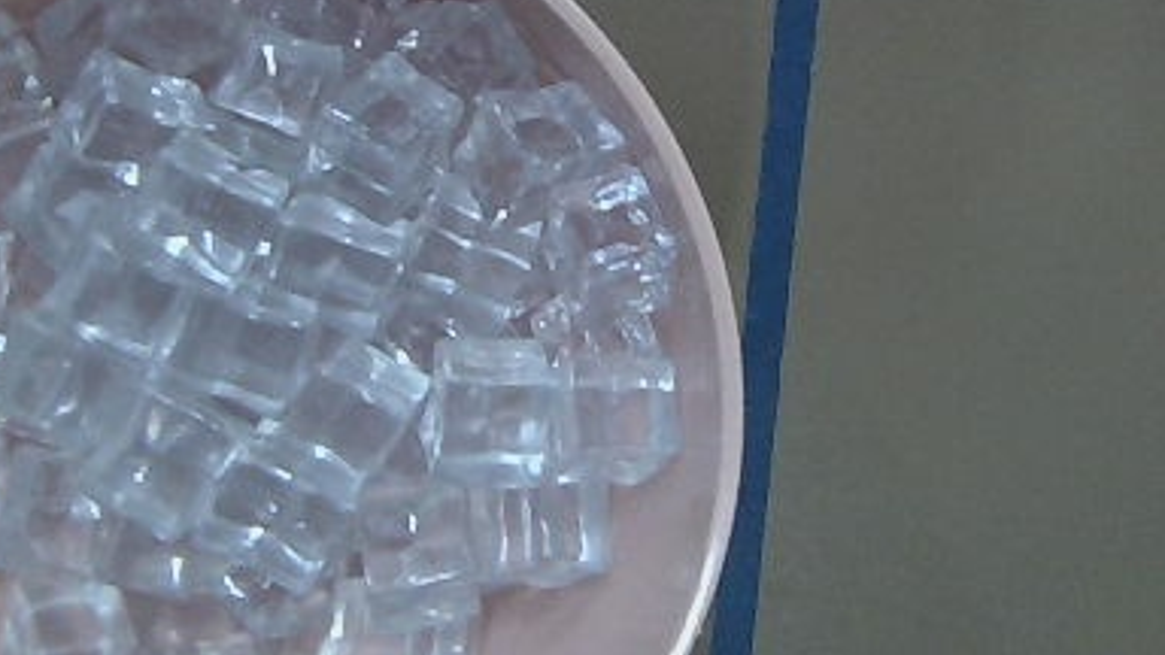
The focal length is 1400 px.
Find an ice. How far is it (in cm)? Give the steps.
Location: (68, 632)
Opposite edges: (1, 653), (131, 653)
Apparent size = 131 - 1 = 130 px
Real size ≈ 2.7 cm
Depth = focal length * real size / apparent size = 1400 * 2.7 / 130 = 29.1 cm
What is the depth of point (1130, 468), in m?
0.34
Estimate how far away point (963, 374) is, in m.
0.33
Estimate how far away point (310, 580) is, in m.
0.28
